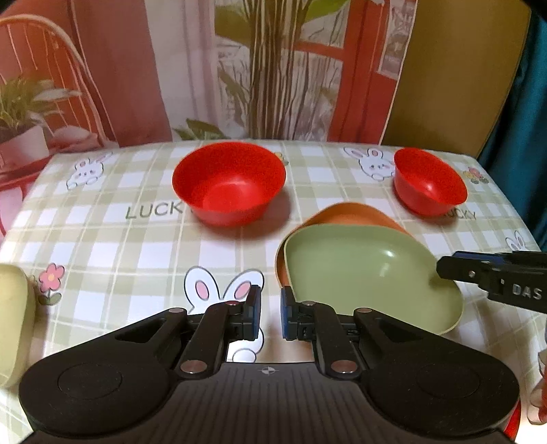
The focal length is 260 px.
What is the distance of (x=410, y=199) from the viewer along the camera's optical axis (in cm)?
27.3

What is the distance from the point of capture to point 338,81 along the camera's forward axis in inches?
12.77

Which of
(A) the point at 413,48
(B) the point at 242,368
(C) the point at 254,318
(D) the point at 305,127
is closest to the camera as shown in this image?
(B) the point at 242,368

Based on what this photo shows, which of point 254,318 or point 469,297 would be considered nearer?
point 254,318

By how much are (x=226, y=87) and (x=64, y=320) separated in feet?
1.168

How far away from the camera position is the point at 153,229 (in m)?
0.264

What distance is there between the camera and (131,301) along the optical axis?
208 mm

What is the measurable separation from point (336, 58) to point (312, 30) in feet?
0.178

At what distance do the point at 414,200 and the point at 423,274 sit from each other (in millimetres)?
109

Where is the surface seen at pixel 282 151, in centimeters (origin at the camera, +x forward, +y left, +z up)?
(35.8, -1.9, 10.4)

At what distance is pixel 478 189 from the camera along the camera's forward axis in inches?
14.00

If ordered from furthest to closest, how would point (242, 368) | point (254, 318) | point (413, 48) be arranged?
point (413, 48) → point (254, 318) → point (242, 368)

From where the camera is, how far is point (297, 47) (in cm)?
28.2

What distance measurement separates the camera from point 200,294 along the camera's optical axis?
0.217 metres

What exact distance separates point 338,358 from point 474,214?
40.6cm

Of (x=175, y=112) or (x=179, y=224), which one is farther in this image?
(x=175, y=112)

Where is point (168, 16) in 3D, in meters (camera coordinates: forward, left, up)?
(0.216, 0.123, 0.255)

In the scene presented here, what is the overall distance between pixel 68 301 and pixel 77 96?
0.302 meters

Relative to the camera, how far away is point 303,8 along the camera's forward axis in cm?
23.1

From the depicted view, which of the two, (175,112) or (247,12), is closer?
(247,12)

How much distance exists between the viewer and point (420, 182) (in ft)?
1.049

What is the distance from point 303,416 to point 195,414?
0.022m

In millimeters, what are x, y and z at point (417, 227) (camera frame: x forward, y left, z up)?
(281, -184, -4)
